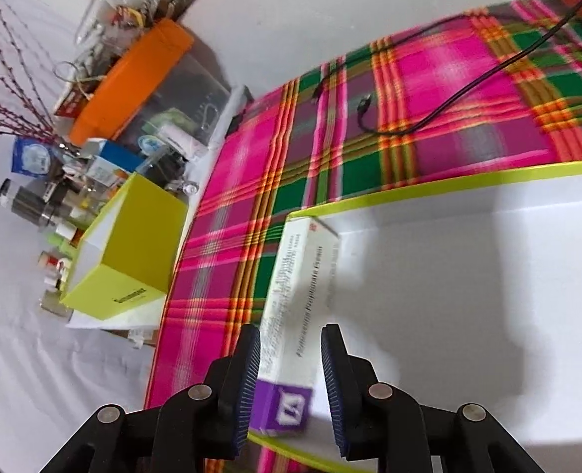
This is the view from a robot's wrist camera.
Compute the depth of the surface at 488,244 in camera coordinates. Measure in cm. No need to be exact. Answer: 15
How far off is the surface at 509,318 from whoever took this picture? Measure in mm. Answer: 123
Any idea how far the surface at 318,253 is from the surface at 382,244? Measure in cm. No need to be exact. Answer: 4
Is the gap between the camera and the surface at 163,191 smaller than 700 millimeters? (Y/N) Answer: Y
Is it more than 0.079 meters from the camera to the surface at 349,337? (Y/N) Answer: Y
